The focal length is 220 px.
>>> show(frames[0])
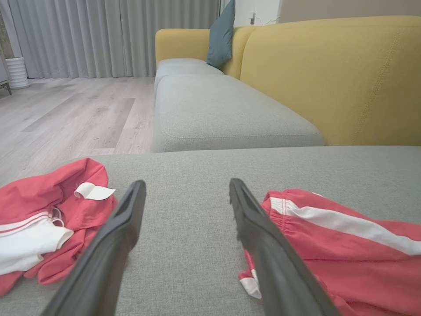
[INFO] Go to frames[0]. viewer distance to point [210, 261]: 24cm.
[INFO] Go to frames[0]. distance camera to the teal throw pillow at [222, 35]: 180cm.
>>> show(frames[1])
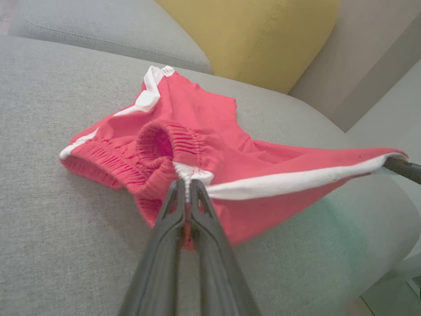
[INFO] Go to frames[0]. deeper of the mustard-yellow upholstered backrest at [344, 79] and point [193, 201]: The mustard-yellow upholstered backrest at [344, 79].
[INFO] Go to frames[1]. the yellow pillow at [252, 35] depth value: 68cm.
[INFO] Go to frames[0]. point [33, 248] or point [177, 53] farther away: Point [177, 53].
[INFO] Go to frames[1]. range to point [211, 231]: 7cm.
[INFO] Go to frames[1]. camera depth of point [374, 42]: 70cm.
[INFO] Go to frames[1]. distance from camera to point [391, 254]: 36cm.
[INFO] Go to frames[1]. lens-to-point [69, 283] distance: 13cm.
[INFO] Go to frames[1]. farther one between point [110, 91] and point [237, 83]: Point [237, 83].
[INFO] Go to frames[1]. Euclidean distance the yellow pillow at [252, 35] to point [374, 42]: 37cm.
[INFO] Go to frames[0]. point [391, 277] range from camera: 21cm.
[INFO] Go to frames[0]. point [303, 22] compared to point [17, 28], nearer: Point [303, 22].
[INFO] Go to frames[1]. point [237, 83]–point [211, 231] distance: 50cm.
